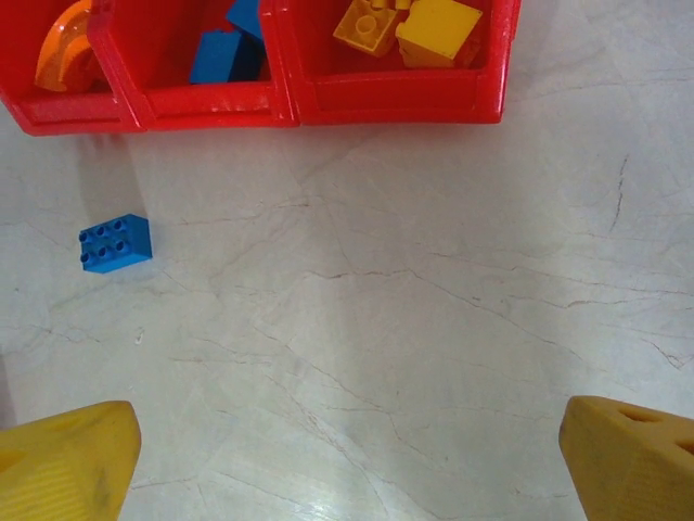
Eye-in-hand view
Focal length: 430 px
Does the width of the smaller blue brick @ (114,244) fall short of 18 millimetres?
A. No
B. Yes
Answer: A. No
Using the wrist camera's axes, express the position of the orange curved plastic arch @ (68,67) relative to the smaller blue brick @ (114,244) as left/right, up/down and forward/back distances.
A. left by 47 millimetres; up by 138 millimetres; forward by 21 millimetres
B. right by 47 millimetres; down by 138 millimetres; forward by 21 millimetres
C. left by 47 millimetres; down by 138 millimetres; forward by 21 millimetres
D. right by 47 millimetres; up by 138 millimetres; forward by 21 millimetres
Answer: A. left by 47 millimetres; up by 138 millimetres; forward by 21 millimetres
